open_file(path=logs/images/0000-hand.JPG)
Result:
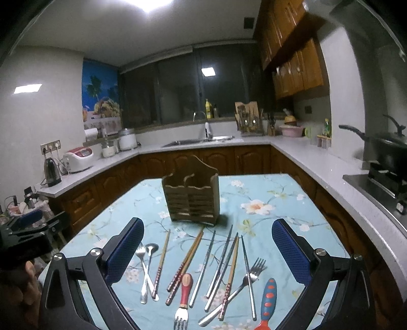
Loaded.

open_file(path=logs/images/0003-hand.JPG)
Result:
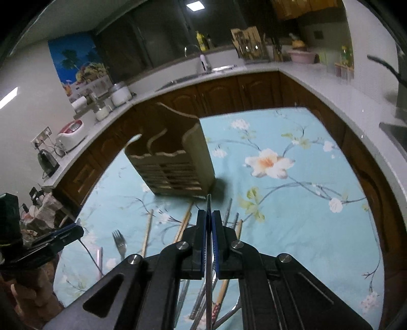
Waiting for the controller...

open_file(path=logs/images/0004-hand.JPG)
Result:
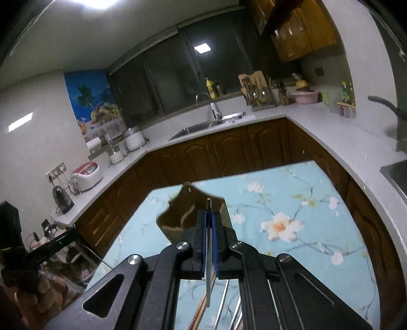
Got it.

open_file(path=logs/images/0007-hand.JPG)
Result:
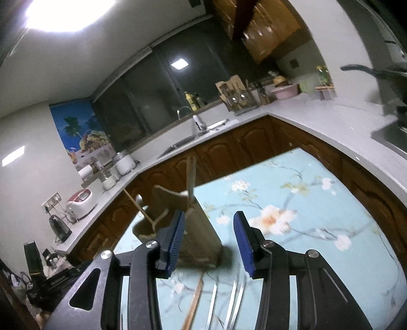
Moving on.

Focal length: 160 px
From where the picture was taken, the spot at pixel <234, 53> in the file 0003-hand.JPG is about 1.31 m away.
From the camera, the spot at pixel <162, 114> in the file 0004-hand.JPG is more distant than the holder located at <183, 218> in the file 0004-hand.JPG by 1.78 m.
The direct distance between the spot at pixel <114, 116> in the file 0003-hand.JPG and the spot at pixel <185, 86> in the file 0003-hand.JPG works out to 0.71 m.
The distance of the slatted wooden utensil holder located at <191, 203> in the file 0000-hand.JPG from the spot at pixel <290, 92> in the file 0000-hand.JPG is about 1.50 m.
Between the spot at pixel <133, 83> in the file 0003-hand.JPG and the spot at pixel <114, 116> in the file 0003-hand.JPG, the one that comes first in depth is the spot at pixel <114, 116> in the file 0003-hand.JPG.
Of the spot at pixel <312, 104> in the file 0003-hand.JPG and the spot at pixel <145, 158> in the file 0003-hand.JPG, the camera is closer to the spot at pixel <145, 158> in the file 0003-hand.JPG.
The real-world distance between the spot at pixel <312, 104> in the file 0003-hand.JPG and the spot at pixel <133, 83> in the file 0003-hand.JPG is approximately 2.11 m.
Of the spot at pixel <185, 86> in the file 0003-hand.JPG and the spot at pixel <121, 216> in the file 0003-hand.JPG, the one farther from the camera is the spot at pixel <185, 86> in the file 0003-hand.JPG.
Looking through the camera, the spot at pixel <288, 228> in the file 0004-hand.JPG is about 0.34 m away.
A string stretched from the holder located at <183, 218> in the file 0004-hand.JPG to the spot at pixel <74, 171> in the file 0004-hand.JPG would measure 1.36 m.
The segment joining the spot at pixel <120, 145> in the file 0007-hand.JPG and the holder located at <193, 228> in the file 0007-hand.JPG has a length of 2.48 m.
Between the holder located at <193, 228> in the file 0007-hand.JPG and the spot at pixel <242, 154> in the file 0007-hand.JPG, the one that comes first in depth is the holder located at <193, 228> in the file 0007-hand.JPG.
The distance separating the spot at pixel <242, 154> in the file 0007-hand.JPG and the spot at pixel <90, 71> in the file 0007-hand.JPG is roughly 2.12 m.
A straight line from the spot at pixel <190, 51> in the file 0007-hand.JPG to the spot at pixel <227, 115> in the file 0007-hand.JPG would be 1.02 m long.
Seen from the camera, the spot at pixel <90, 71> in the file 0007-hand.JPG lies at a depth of 1.23 m.
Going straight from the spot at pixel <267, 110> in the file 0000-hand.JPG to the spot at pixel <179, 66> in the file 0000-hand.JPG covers 1.45 m.
